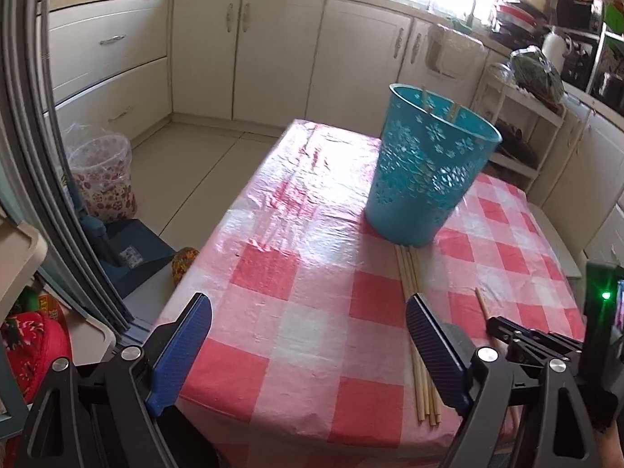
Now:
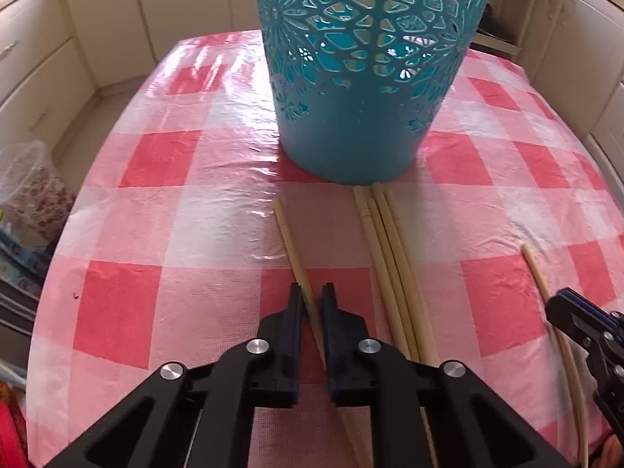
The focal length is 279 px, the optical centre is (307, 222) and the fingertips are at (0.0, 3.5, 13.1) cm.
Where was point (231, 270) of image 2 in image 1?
[339, 266]
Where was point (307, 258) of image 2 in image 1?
[375, 270]
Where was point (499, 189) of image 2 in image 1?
[477, 265]
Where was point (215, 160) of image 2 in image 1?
[329, 212]
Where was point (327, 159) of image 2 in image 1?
[390, 228]
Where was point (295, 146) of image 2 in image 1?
[374, 218]
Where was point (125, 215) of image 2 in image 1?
[275, 223]
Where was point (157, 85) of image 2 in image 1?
[286, 151]
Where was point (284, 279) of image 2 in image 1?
[365, 277]
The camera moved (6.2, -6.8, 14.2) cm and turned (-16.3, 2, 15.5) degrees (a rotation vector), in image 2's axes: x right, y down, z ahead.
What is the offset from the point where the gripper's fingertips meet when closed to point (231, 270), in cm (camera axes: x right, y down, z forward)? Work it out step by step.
Match in image 1: (339, 266)
Lens distortion: small
Corrected for the turn = (339, 266) rotated by (16.3, -2, -15.5) degrees = (329, 178)
Disparity in x = 329 - 231 = 98 px
Pixels from centre = 329 - 307 = 22 px
Depth = (focal length × move right - pixels from centre × move ahead) / disparity = (279 × 6.2 - 22 × 14.2) / 98 = (1729.8 - 312.4) / 98 = 1417.4 / 98 = 14.5 cm
Right of the camera ≈ -4.1 cm
Down from the camera ≈ 2.6 cm
Offset = (right, down, depth) - fingertips = (-4.1, 2.6, 14.5) - (0.0, 3.5, 13.1) = (-4.1, -0.9, 1.4) cm
Between the fingers? no
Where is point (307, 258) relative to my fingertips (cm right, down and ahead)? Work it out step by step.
Match in image 1: (375, 270)
Lens distortion: small
Corrected for the turn = (375, 270) rotated by (16.3, -2, -15.5) degrees = (364, 172)
Disparity in y = 172 - 258 = -86 px
Pixels from centre = 172 - 222 = -50 px
Depth = (focal length × move down - pixels from centre × move ahead) / disparity = (279 × (-6.8) - (-50) × 14.2) / (-86) = (-1897.2 - (-710)) / (-86) = -1187.2 / (-86) = 13.8 cm
Right of the camera = (x - centre x) × depth / focal length = (307 - 307) × 13.8 / 279 = 0.0 cm
Down from the camera = (y - centre y) × depth / focal length = (258 - 222) × 13.8 / 279 = 1.8 cm
Offset = (right, down, depth) - fingertips = (0.0, 1.8, 13.8) - (0.0, 3.5, 13.1) = (0.0, -1.7, 0.7) cm
Between the fingers? maybe
